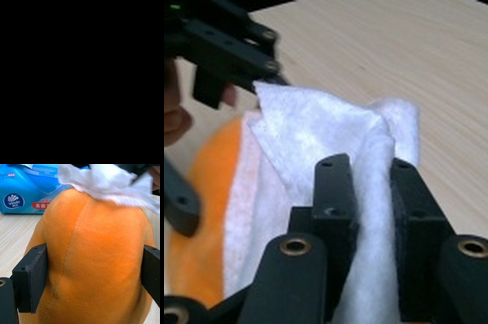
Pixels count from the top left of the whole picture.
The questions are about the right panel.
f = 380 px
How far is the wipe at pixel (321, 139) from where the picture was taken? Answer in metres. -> 0.11 metres
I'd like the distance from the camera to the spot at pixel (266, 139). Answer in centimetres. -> 12 centimetres
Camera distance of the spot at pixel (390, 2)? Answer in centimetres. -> 56 centimetres
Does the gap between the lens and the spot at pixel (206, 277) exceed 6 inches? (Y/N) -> N
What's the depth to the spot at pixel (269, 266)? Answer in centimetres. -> 6 centimetres
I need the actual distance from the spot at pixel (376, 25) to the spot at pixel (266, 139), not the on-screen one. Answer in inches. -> 17 inches
